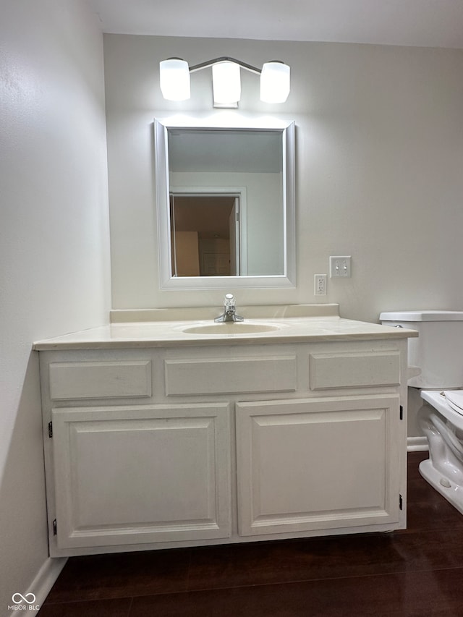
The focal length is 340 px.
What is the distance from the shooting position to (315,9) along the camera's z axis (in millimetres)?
1436

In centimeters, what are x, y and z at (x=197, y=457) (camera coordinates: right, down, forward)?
(-11, 47, 105)

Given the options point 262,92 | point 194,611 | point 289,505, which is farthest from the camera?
point 262,92

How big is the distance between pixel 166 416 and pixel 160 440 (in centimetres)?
7

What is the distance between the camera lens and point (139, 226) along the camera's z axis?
1.59 meters

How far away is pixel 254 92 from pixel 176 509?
176 centimetres

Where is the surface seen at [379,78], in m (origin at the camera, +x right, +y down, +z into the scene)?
(0.73, -1.13, 1.65)

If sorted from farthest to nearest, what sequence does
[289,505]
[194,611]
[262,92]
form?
[262,92]
[289,505]
[194,611]

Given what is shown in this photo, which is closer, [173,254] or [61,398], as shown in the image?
[61,398]

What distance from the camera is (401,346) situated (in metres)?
1.11

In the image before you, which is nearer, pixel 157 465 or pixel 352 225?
pixel 157 465

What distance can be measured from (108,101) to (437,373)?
197 centimetres

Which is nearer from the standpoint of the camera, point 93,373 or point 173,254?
point 93,373

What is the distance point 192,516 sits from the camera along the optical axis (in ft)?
3.46

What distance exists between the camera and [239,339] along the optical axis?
1034 millimetres

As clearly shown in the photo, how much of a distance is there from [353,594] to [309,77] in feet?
6.69

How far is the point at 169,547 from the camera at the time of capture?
1079 millimetres

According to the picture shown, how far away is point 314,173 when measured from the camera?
5.39 feet

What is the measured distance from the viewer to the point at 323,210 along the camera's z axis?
1.66 meters

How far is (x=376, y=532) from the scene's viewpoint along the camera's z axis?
46.4 inches

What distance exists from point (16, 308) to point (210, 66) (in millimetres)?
1395

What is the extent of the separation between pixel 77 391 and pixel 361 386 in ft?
2.93

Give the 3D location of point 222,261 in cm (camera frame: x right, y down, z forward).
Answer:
(-4, -23, 161)
